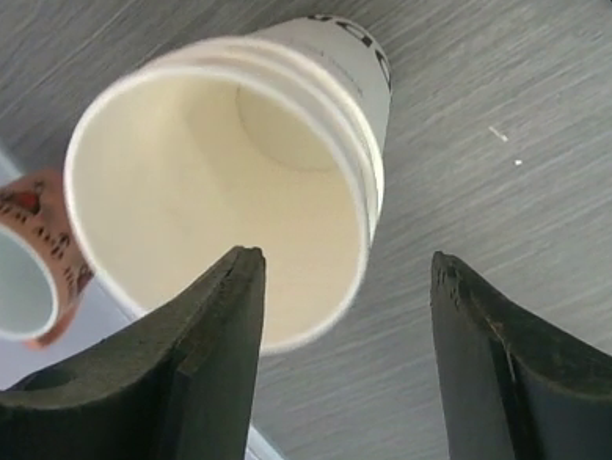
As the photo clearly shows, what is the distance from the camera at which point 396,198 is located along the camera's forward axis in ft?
1.040

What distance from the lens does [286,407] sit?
417 mm

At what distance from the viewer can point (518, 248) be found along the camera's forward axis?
312mm

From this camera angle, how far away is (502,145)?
0.286 meters

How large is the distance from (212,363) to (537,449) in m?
0.051

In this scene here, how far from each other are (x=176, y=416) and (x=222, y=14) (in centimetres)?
25.0

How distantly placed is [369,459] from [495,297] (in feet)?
1.128

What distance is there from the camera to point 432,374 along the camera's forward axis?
369 millimetres

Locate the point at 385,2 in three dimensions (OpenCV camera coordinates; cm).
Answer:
(3.6, -10.2, 26.9)

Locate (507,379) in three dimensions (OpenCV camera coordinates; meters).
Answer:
(0.025, 0.019, 0.077)

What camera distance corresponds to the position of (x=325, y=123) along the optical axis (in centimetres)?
16.3

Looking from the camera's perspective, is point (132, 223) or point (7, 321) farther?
point (7, 321)

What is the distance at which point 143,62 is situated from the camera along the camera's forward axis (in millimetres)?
317

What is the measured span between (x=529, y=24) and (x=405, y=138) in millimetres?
78

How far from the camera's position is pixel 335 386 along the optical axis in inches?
15.58

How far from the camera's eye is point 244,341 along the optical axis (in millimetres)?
124

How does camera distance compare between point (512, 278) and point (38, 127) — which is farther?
point (38, 127)

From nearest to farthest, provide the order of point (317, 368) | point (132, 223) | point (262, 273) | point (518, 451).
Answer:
point (518, 451), point (262, 273), point (132, 223), point (317, 368)

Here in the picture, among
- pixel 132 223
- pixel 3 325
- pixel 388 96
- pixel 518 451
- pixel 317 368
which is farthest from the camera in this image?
pixel 317 368

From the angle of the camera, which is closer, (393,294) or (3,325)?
(3,325)

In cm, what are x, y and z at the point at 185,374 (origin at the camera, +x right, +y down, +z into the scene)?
(-1.5, 1.9, 8.3)

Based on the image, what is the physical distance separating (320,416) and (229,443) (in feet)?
1.028
